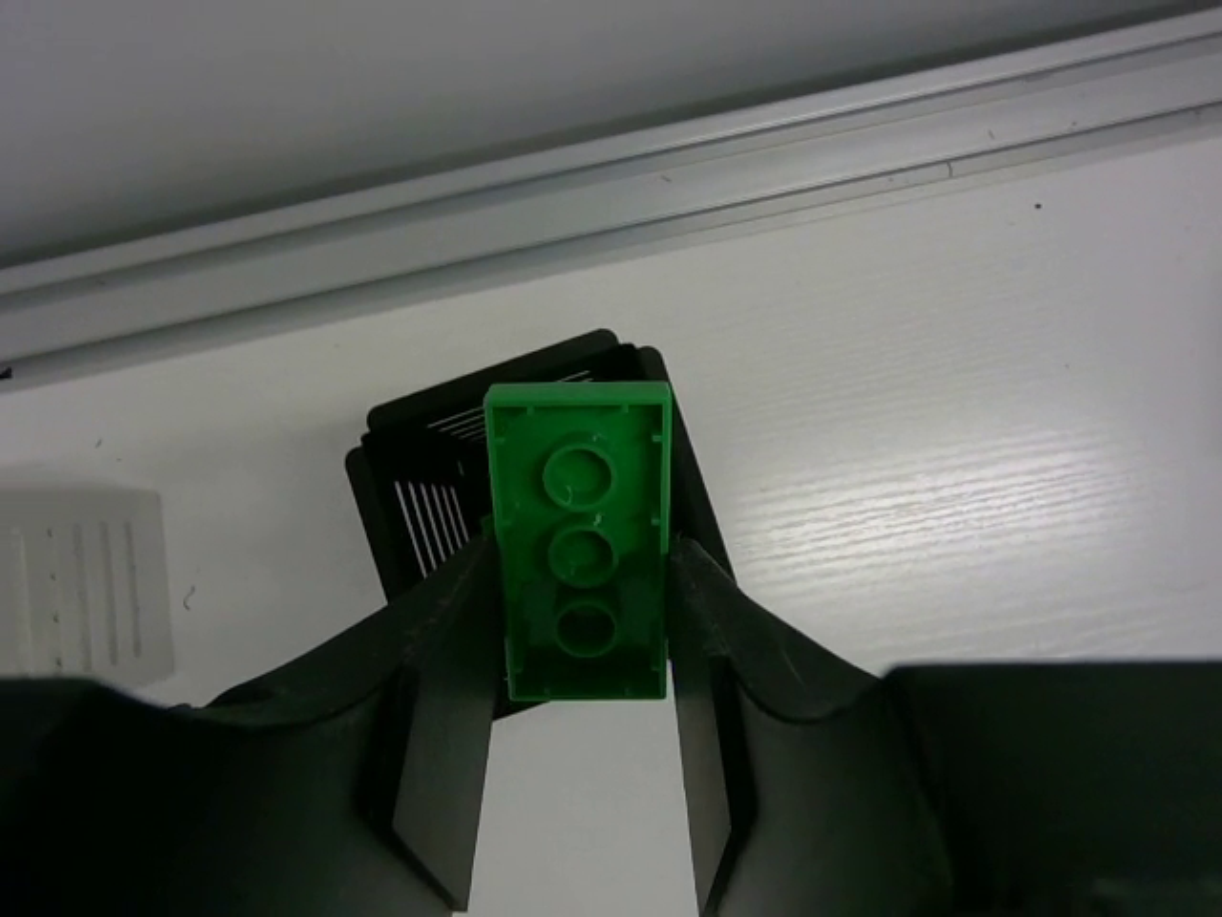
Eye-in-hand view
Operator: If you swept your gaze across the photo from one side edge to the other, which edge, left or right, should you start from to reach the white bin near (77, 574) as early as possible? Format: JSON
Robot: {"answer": "left"}
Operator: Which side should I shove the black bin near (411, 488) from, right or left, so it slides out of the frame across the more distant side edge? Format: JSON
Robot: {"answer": "left"}
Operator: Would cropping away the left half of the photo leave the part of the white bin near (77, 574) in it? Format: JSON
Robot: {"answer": "no"}
